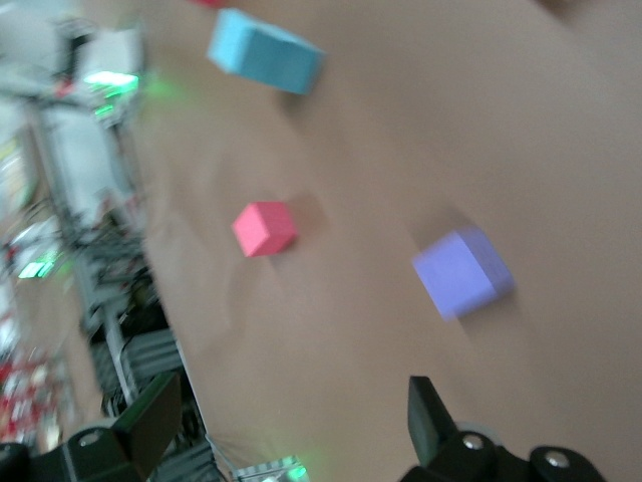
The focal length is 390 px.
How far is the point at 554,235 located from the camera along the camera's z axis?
0.364m

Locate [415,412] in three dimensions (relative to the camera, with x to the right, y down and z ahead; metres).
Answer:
(0.032, 0.059, 0.135)

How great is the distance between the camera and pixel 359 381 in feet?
1.749

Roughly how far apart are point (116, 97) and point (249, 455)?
33.02 inches

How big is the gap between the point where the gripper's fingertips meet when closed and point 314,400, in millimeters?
468

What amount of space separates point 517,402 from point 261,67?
1.603 feet

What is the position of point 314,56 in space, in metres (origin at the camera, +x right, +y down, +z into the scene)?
(-0.012, -0.257, 0.535)

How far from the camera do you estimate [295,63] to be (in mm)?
523

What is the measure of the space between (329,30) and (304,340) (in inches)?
17.60

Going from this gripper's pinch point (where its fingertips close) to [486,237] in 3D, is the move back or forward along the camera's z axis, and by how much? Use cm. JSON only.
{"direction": "forward", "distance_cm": 23.3}

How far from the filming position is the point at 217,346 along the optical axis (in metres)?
0.763

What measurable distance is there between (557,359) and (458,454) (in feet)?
1.103

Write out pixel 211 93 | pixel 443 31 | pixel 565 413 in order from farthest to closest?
pixel 211 93 → pixel 443 31 → pixel 565 413

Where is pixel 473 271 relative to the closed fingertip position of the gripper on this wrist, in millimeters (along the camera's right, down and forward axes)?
(149, -33, 192)

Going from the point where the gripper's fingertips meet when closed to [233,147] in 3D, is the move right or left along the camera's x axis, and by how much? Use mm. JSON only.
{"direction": "left", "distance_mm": 148}

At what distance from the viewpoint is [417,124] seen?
447 millimetres

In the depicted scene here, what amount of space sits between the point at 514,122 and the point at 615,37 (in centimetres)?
9.6

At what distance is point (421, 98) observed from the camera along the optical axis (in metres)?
0.442

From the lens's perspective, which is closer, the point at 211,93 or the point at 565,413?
the point at 565,413

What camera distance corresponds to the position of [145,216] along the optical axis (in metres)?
0.929

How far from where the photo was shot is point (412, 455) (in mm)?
487

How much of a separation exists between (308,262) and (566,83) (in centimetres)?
37.8

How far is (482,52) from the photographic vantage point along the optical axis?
39.4 centimetres

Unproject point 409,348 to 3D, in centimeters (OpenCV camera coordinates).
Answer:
(10.6, 13.1, 47.7)

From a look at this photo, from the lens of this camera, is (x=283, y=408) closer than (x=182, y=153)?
Yes

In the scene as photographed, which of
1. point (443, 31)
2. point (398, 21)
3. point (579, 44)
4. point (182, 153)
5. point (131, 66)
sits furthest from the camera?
point (131, 66)

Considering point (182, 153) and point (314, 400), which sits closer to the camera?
point (314, 400)
